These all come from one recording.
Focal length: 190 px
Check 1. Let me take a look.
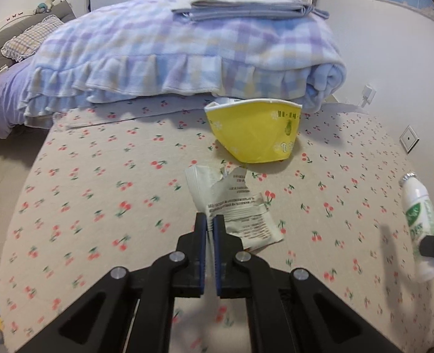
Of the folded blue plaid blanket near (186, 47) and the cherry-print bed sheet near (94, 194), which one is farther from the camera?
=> the folded blue plaid blanket
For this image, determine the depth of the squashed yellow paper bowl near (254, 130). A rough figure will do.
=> 19 cm
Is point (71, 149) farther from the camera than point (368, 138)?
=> no
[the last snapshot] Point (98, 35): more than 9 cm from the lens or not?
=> yes
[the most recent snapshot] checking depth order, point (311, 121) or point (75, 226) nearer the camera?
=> point (75, 226)
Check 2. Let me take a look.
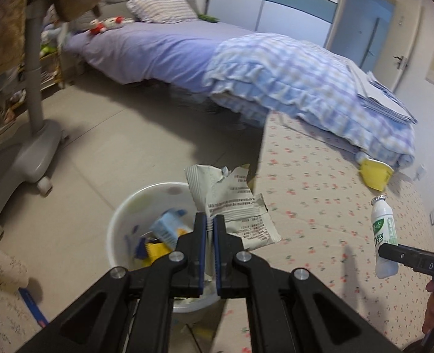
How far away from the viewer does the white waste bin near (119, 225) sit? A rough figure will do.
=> 23 cm
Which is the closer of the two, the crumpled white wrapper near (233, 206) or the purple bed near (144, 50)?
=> the crumpled white wrapper
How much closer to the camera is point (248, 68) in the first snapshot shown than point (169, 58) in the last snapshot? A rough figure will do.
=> 40 cm
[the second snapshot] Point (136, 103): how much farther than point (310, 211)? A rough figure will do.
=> 63 cm
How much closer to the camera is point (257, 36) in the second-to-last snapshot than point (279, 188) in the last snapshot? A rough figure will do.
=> 10 cm
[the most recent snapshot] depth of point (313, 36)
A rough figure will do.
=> 154 cm
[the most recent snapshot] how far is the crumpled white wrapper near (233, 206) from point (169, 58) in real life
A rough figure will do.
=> 71 cm
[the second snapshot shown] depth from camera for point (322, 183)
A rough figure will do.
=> 34 cm
